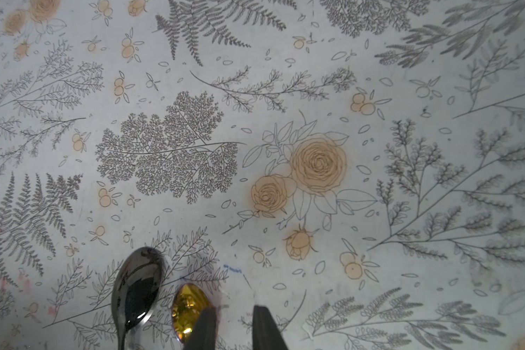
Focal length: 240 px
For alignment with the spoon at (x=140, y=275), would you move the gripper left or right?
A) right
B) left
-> B) left
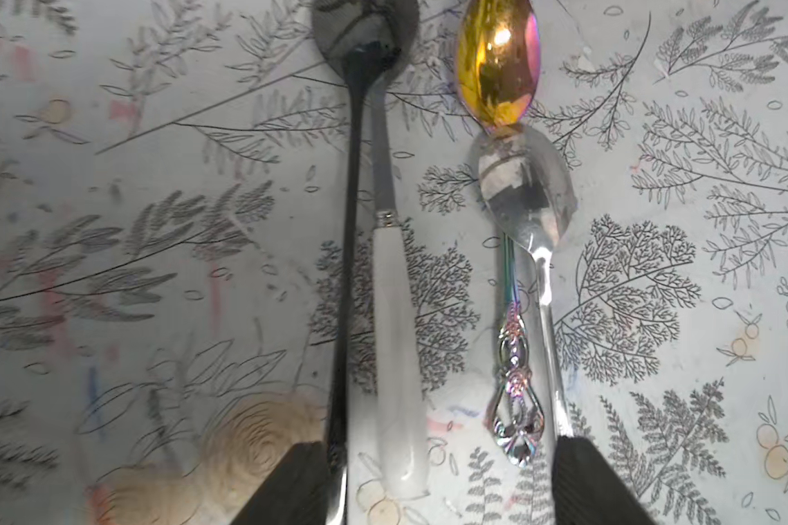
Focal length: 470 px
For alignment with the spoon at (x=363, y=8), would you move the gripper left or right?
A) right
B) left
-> B) left
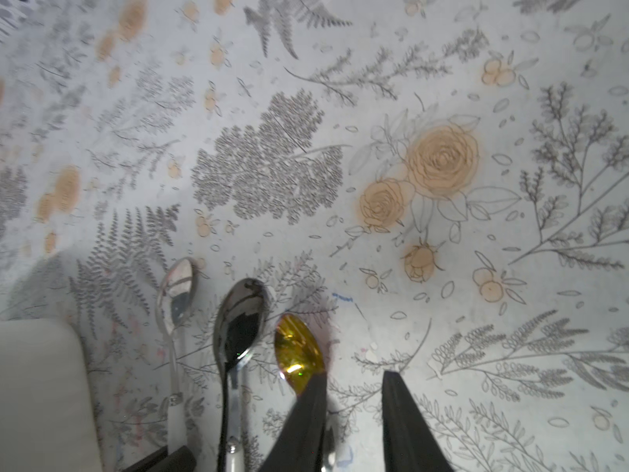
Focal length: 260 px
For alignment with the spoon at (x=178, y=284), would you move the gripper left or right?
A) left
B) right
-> A) left
